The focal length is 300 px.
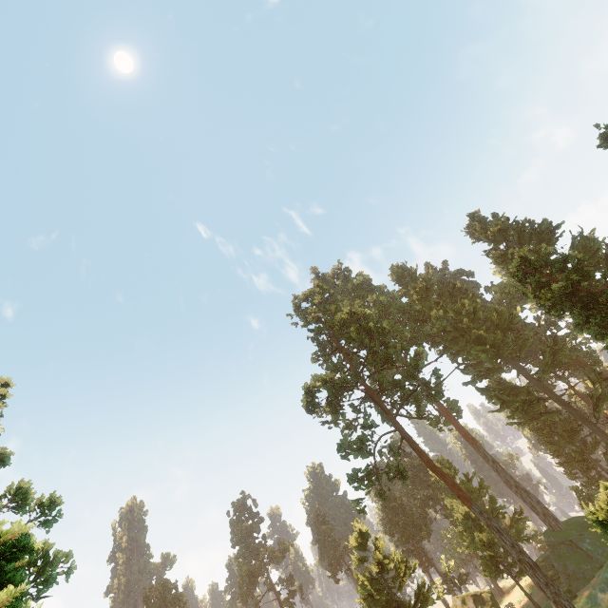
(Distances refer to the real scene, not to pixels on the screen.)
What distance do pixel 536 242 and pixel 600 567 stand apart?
127ft

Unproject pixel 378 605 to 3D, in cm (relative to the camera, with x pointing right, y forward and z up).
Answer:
(812, 3309, -3284)

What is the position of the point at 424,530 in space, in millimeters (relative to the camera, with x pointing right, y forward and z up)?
(23818, 60250, -44905)

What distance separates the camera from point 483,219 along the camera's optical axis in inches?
2063

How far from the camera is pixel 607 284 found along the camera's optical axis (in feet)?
141

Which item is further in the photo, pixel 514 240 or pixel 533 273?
pixel 514 240

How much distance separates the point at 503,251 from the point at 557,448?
111ft

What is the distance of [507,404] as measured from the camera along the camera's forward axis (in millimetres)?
42188

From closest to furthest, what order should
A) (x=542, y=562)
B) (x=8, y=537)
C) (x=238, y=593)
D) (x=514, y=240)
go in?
(x=8, y=537) → (x=542, y=562) → (x=514, y=240) → (x=238, y=593)

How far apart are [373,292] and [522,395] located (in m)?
30.4

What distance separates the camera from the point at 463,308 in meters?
51.2

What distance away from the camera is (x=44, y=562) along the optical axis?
47.0 ft

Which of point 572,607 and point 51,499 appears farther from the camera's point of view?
point 572,607

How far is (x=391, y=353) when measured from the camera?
39.6m

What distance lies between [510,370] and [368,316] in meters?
39.6

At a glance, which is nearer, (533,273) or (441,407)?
(533,273)

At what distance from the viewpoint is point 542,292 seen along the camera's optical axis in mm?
26047

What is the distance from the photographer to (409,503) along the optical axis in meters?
70.8

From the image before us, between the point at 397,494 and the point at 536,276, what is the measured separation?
5604 cm

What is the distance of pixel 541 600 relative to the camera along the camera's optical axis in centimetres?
3922

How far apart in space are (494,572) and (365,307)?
38958 millimetres

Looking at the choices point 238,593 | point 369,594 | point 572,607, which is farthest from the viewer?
point 238,593

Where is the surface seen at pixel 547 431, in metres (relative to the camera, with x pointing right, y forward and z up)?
(39.05, 48.72, -20.48)
